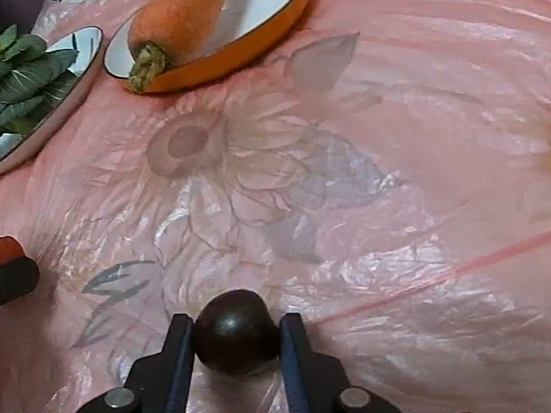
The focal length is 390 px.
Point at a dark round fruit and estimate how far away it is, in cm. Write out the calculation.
Location: (237, 339)
Opposite edges: (214, 298), (252, 372)
Span in pixels = √((252 - 214)² + (372 - 298)²) = 83 px
Physical span ≈ 2.4 cm
Depth = focal length × physical span / span in pixels = 390 × 2.4 / 83 = 11.3 cm
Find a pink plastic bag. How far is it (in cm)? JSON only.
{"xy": [453, 173], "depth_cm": 12.9}
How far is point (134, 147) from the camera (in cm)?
21.8
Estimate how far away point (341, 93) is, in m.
0.173
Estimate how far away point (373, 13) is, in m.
0.196
